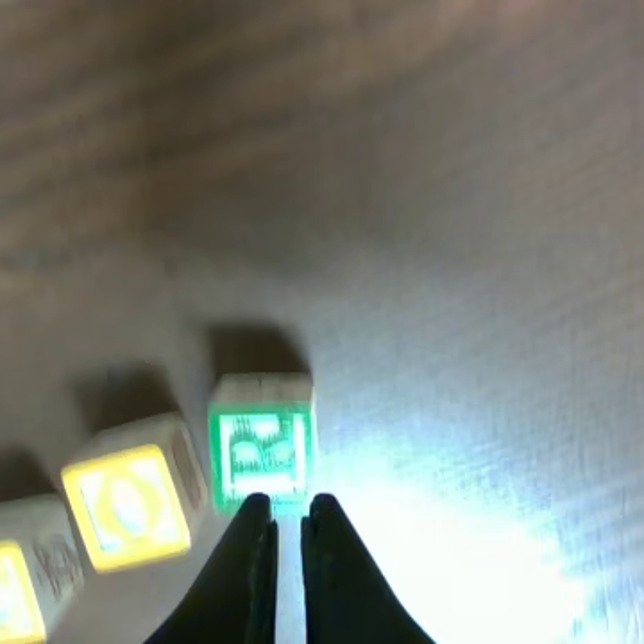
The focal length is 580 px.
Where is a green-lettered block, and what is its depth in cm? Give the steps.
Pixel: (262, 414)
Opposite edges: (211, 443), (315, 443)
Size in pixels = 315 - 211 = 104 px
Real size ≈ 2.7 cm
Distance = focal length × real size / size in pixels = 580 × 2.7 / 104 = 15.1 cm
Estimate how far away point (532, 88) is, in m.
0.168
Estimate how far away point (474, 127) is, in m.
0.170
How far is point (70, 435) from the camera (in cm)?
18.9
